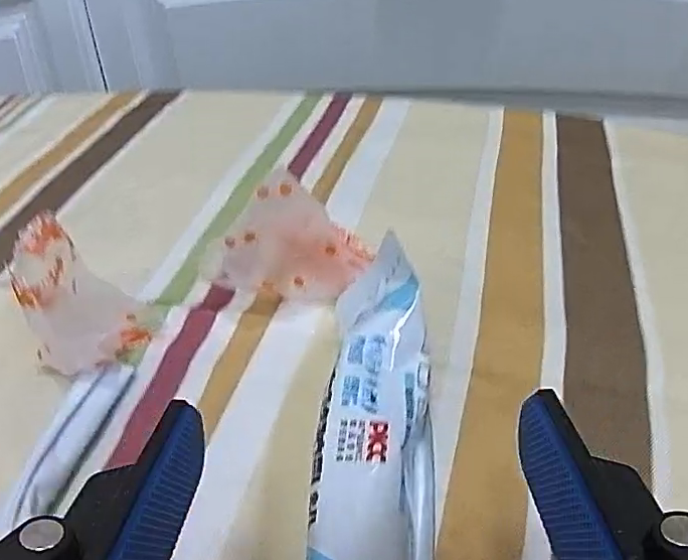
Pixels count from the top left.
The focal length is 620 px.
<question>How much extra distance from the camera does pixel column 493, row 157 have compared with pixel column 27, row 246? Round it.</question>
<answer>5in</answer>
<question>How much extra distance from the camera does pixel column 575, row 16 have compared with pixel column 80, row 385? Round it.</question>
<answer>14in</answer>
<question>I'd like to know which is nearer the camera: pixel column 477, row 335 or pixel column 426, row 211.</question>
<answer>Pixel column 477, row 335</answer>
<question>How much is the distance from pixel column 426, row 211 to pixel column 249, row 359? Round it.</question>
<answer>4in</answer>
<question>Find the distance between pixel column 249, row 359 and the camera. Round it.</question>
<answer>9in</answer>
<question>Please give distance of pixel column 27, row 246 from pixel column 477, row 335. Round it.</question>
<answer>7in</answer>
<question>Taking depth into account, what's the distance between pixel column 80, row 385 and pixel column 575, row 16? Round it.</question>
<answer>22in</answer>
